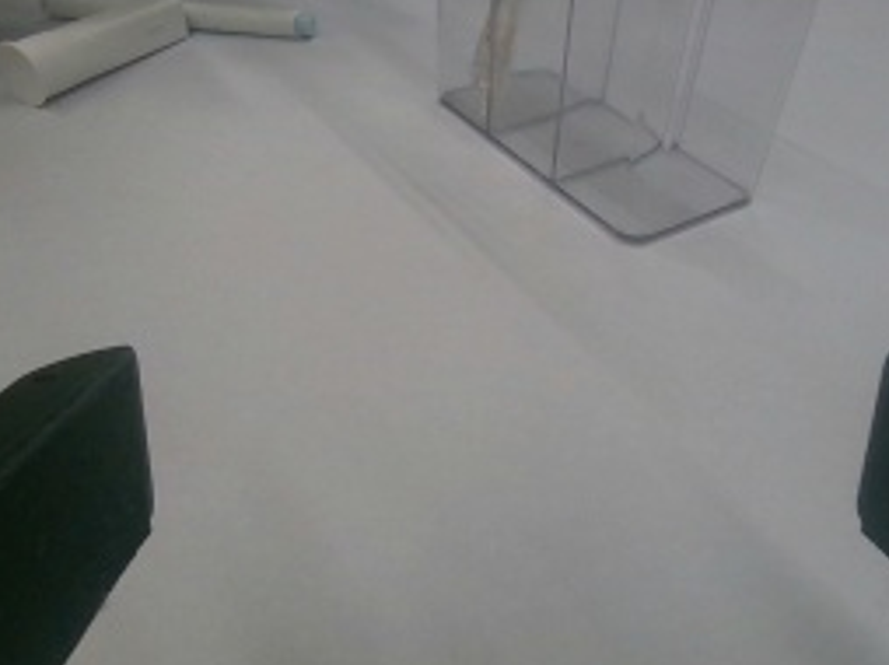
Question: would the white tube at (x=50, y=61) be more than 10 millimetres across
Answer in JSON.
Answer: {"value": true}

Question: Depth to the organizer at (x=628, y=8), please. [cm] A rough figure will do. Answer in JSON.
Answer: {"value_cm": 21}

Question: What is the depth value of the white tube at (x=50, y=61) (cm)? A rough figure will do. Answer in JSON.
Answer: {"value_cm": 31}

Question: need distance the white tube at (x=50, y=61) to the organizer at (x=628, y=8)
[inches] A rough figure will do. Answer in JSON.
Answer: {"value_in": 9}

